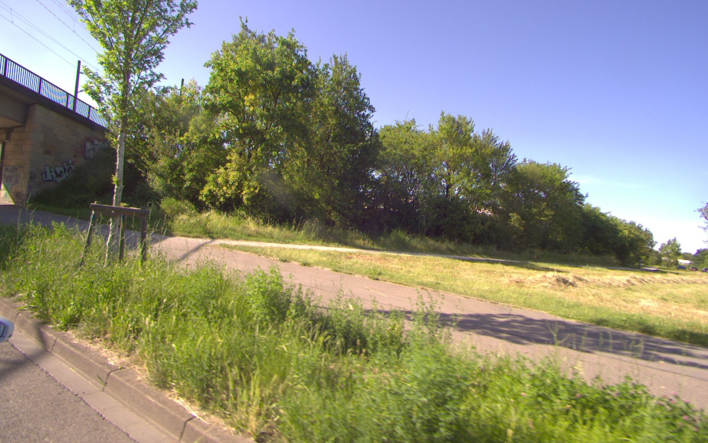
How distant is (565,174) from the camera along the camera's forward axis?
1620 inches

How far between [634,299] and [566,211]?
30.8 m

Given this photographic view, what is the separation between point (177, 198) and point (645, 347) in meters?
19.4

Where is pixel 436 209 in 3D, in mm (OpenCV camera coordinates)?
(5606, -1424, 25084)

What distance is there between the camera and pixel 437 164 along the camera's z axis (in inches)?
1297

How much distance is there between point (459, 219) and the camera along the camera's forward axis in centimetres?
2719

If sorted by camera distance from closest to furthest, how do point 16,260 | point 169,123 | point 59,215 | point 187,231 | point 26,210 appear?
point 16,260
point 187,231
point 59,215
point 26,210
point 169,123

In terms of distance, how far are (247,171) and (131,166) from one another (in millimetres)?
6945

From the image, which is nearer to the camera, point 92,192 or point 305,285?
point 305,285

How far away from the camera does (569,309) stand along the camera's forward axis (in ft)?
24.7

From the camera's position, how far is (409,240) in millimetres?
23003

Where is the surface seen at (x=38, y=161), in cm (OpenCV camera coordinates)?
(-1784, -380, 2050)

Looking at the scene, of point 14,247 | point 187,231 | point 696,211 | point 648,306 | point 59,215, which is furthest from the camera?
point 696,211

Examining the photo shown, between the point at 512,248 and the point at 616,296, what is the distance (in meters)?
21.3

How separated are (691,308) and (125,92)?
571 inches

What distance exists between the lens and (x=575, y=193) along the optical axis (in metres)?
42.7

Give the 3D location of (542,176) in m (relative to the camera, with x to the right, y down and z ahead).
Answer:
(20.80, -5.88, 40.42)

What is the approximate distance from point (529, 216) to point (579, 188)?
16441 mm

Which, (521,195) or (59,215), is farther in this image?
(521,195)

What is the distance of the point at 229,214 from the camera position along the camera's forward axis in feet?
61.5

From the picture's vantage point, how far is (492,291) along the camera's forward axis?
8730 millimetres

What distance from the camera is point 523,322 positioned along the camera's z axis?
20.6 feet

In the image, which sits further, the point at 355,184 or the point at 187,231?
the point at 355,184
